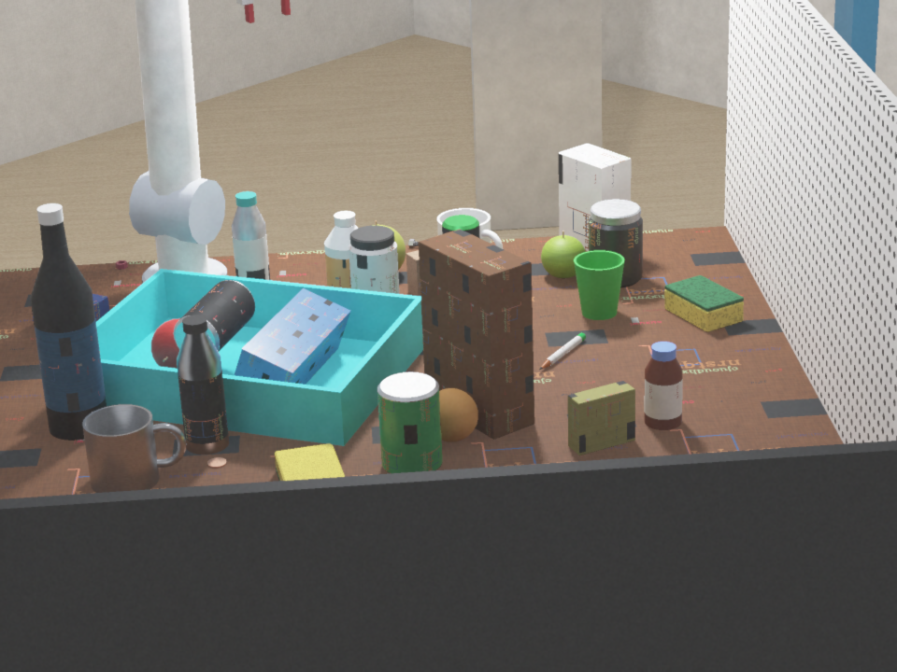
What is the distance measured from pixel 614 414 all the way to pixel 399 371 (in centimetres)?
34.4

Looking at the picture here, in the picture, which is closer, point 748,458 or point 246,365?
point 748,458

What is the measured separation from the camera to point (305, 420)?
2380 millimetres

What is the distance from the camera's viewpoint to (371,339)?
104.17 inches

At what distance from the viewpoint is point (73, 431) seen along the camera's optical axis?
2.413 m

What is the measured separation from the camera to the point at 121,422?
232.7 centimetres

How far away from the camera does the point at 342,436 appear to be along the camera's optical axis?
7.779 ft

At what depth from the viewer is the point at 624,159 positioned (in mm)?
2838

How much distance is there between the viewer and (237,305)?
2531 millimetres

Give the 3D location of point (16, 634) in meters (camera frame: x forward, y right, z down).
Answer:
(1.946, -0.441, 0.305)

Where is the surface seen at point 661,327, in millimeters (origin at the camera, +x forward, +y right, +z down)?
(2660, 296, -12)

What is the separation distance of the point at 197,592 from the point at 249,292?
70.0 centimetres

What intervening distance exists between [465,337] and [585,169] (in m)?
0.567

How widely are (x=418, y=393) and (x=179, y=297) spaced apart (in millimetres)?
596

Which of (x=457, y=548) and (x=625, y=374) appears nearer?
(x=457, y=548)

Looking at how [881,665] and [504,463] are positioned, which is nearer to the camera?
[881,665]

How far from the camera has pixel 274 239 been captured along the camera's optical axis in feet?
16.464

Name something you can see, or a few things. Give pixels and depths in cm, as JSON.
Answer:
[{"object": "can", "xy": [221, 313], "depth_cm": 249.8}, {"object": "pen", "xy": [563, 350], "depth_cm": 258.2}]
